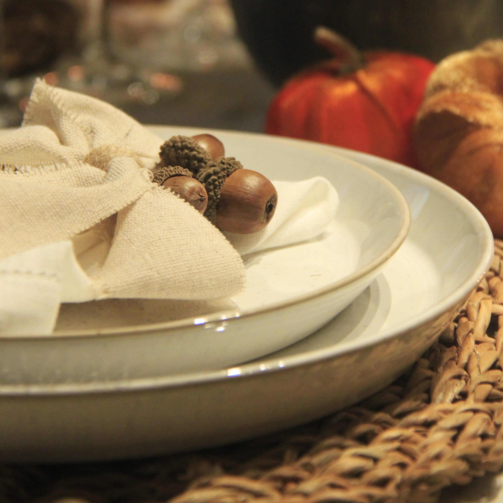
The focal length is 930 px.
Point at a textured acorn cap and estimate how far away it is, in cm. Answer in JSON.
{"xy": [216, 181], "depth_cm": 30.2}
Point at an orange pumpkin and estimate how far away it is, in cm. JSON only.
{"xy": [354, 99], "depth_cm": 48.9}
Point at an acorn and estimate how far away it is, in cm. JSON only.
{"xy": [237, 196], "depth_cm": 29.9}
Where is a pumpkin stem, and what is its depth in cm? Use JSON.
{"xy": [339, 49], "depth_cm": 50.9}
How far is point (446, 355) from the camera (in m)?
0.290
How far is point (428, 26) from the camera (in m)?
0.538
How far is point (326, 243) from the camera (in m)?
0.322
